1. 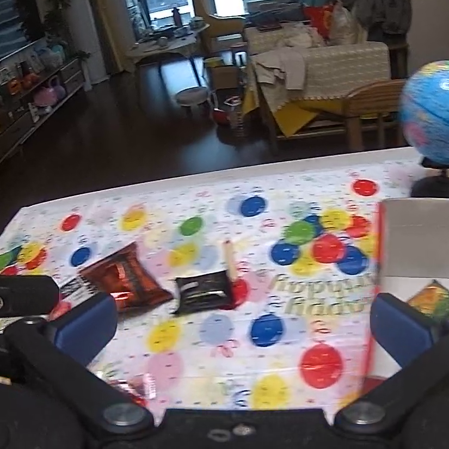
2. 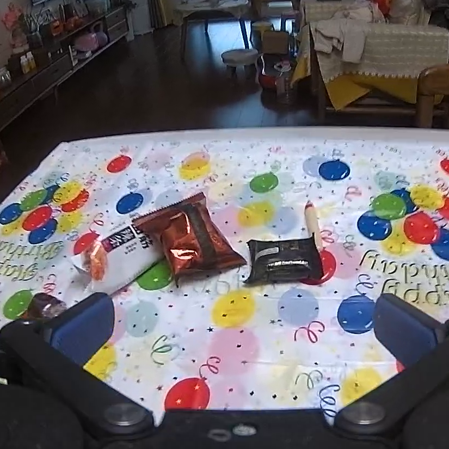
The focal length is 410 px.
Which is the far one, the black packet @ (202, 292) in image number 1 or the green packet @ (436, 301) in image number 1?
black packet
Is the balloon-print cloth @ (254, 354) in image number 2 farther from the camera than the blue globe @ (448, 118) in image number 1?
No.
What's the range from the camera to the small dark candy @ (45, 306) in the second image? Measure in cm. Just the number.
36.0
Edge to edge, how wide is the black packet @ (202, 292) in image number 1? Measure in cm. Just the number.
4.3
